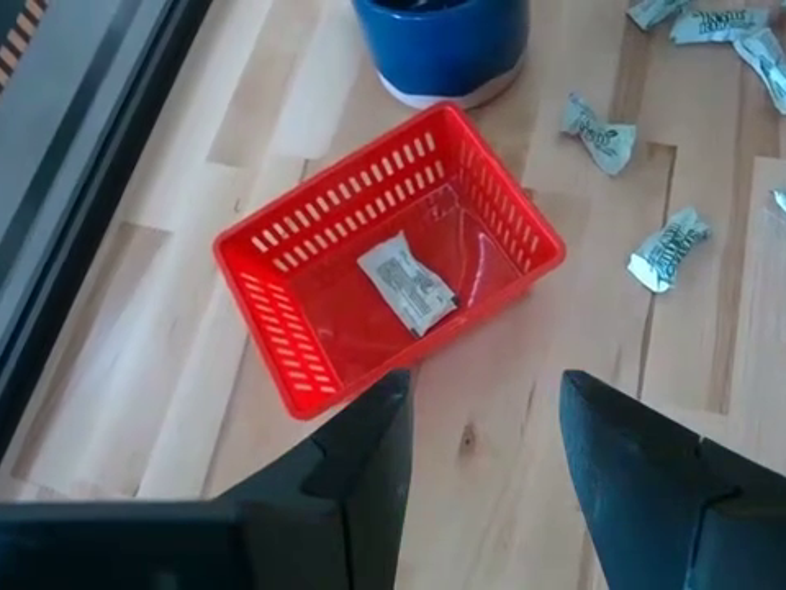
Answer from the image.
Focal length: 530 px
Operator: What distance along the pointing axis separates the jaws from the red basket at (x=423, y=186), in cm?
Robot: 23.3
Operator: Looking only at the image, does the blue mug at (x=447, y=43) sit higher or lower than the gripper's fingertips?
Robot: Higher.
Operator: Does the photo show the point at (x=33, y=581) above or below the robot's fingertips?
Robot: Below.
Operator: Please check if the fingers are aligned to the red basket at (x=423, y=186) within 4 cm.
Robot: Yes.
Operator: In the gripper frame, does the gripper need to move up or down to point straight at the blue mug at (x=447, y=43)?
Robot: up
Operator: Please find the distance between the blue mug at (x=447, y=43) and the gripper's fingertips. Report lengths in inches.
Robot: 9.4
